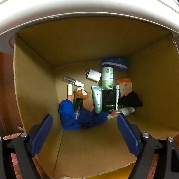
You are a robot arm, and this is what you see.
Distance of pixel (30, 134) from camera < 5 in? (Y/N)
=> Y
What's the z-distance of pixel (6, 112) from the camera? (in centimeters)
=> Approximately 36.4 cm.
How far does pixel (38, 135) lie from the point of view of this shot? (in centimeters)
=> I'd say 6.9 cm.
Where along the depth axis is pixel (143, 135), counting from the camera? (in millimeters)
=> 63 mm.
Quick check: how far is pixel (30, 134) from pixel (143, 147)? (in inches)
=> They're about 3.6 in apart.
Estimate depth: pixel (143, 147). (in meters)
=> It's 0.053 m away.
